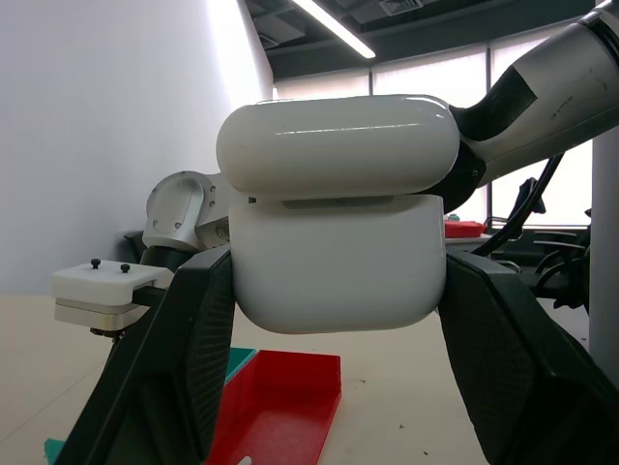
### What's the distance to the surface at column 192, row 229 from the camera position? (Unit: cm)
About 28.2 cm.

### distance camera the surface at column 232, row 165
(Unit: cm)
About 7.7 cm.

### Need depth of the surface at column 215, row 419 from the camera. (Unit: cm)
About 7.5 cm.

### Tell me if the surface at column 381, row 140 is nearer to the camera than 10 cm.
Yes.

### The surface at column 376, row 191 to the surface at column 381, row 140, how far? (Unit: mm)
About 11 mm.

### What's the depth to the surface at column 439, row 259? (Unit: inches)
About 3.4 in.

